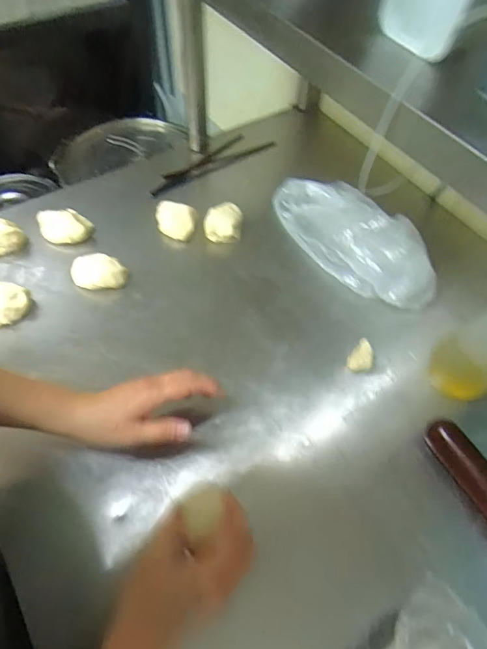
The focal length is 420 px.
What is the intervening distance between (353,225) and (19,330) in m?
0.484

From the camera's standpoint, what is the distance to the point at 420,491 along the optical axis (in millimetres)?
499

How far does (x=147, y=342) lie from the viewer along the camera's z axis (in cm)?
59.7

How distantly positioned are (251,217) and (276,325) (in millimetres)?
207

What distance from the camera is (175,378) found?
0.444m

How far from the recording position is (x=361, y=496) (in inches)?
21.41

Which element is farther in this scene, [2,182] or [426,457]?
[2,182]

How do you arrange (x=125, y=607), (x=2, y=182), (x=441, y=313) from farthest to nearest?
(x=2, y=182), (x=441, y=313), (x=125, y=607)

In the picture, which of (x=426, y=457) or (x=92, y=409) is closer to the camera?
(x=92, y=409)

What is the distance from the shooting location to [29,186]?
1356 millimetres

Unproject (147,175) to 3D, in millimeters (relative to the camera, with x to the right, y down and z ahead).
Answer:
(-181, -281, 798)

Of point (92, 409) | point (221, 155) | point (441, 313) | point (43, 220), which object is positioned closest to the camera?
point (92, 409)

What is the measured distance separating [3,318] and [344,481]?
0.509m

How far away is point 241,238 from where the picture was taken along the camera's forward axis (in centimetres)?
67.7

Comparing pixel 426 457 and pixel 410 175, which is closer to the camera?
pixel 426 457

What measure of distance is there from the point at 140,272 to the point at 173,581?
434mm

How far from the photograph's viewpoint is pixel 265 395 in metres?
0.569

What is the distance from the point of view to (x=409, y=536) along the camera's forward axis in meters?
0.468

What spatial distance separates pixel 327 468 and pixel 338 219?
36.4 centimetres

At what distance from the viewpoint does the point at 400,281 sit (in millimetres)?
582

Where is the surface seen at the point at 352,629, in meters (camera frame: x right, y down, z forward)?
(0.117, 0.327, 0.453)

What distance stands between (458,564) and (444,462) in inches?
4.23

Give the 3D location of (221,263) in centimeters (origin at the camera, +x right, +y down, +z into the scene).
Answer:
(-3.5, -9.4, 65.3)
